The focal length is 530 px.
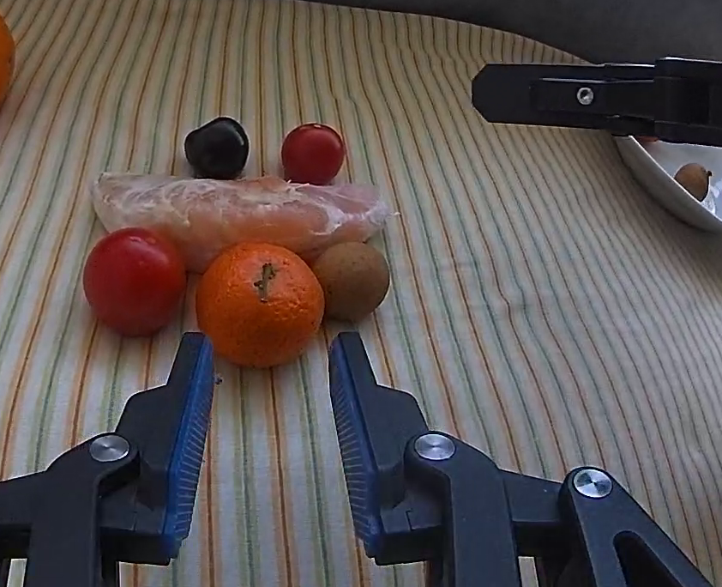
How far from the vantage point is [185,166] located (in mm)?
193

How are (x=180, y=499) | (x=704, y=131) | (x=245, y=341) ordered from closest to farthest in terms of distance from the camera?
(x=180, y=499)
(x=704, y=131)
(x=245, y=341)

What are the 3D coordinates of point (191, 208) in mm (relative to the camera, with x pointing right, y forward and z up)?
(-51, 152, 25)

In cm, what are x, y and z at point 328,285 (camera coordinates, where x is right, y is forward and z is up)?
(-1.0, 16.5, 0.3)

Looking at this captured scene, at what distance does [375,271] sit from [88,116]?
137 mm

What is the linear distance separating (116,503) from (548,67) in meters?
0.154

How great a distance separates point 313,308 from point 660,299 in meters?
0.188

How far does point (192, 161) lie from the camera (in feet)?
0.608

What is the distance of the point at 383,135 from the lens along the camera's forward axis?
0.792 feet

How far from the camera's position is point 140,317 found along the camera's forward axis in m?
0.138

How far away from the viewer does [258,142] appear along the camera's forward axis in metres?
0.213

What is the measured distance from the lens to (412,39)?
306 millimetres

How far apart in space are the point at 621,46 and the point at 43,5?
16.89 inches

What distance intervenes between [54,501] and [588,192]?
11.20 inches

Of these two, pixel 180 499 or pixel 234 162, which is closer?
pixel 180 499

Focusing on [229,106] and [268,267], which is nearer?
[268,267]

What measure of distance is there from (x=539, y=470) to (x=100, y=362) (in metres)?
0.139

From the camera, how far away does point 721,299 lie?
256mm

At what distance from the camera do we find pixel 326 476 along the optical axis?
139 mm

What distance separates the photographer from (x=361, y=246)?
172mm

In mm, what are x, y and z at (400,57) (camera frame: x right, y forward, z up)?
(27, 292, 139)

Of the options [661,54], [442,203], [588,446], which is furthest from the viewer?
[661,54]

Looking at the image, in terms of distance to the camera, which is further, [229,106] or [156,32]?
[156,32]
